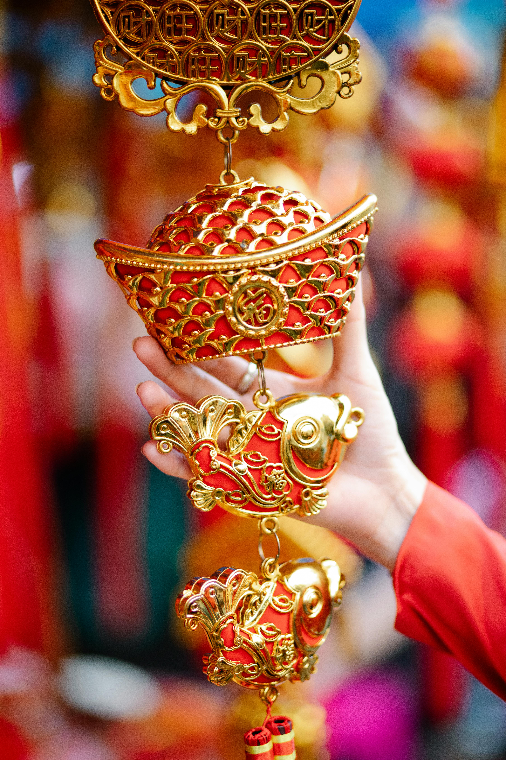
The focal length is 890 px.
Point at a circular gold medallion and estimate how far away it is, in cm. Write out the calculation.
Position in the image: (256, 305)
Edges: (234, 329), (278, 283)
Size in the image = √((278 - 234)² + (329 - 283)²) = 64 px
Actual size ≈ 3.0 cm
Depth = focal length · actual size / size in the image = 890 · 3.0 / 64 = 41.7 cm
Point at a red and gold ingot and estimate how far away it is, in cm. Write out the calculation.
Position in the image: (243, 271)
Edges: (122, 289), (363, 251)
Size in the image = √((363 - 122)² + (289 - 251)²) = 244 px
Actual size ≈ 11.4 cm
Depth = focal length · actual size / size in the image = 890 · 11.4 / 244 = 41.6 cm
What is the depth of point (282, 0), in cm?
41.6
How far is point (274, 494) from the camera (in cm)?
43.7
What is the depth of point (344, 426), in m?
0.450
